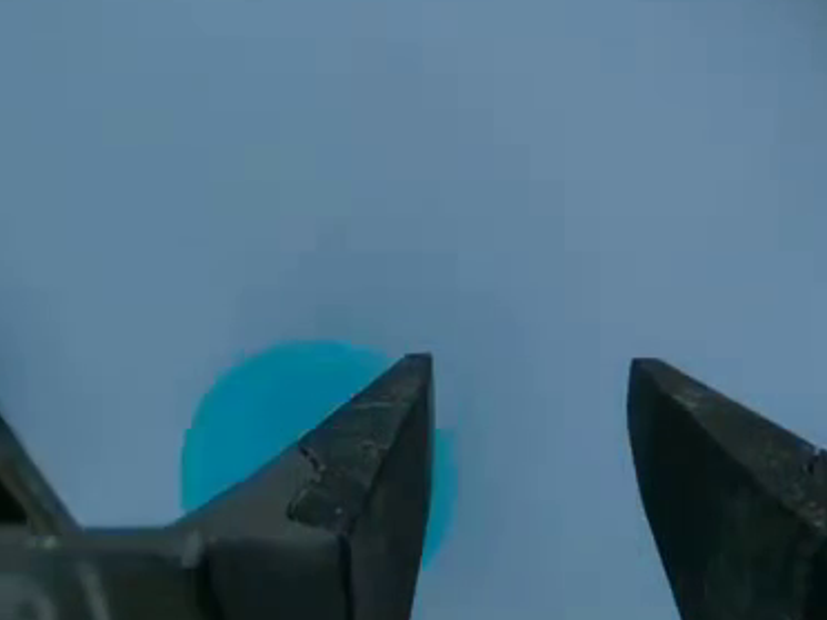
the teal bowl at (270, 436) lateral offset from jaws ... left by 0.10 m
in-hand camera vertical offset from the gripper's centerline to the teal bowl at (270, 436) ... down by 0.14 m
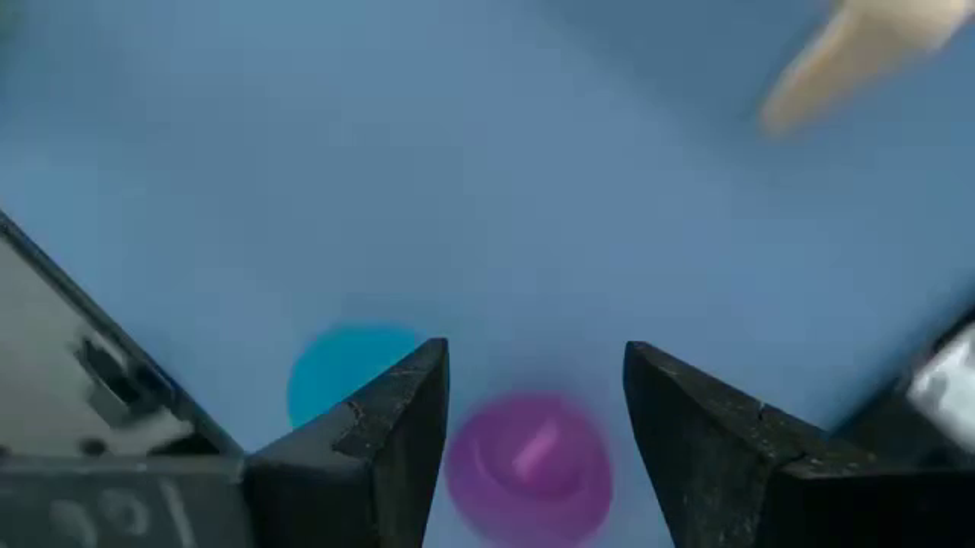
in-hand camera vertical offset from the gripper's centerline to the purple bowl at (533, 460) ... down by 0.20 m
